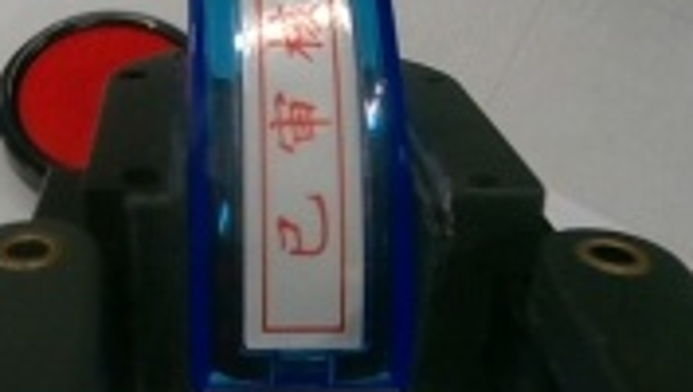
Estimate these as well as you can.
Q1. Give the depth of the blue stamp located at (295, 166) relative to the camera. Use a full sentence.
A1. In this image, the depth of the blue stamp located at (295, 166) is roughly 97 millimeters.

Q2. How much distance separates the camera from pixel (60, 72)? Use a full sentence.
A2. The depth at pixel (60, 72) is 245 millimeters.

Q3. Give the depth of pixel (413, 147) relative to the camera. Use a full sentence.
A3. The camera sees pixel (413, 147) at a depth of 100 millimeters.

Q4. Depth of pixel (585, 362) from the viewer? Use a full sentence.
A4. From where the picture was taken, pixel (585, 362) is about 73 millimeters away.

